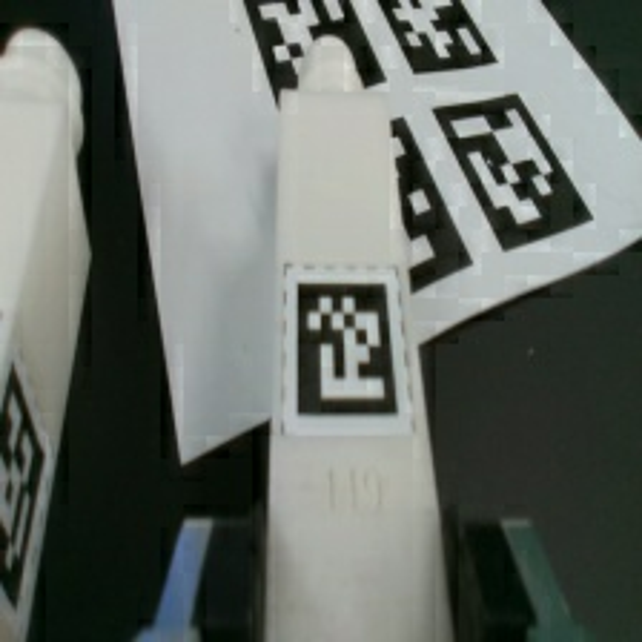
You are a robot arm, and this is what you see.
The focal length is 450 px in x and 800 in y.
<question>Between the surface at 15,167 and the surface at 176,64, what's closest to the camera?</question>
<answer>the surface at 15,167</answer>
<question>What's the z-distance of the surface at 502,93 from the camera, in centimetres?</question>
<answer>~20 cm</answer>
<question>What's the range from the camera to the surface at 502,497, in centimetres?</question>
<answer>~12 cm</answer>
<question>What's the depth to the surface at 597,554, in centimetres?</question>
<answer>~12 cm</answer>
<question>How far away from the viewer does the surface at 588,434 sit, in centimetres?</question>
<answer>~14 cm</answer>
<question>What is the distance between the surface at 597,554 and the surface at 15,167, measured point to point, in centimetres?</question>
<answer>~15 cm</answer>
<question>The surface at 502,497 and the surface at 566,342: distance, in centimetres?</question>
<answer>~5 cm</answer>
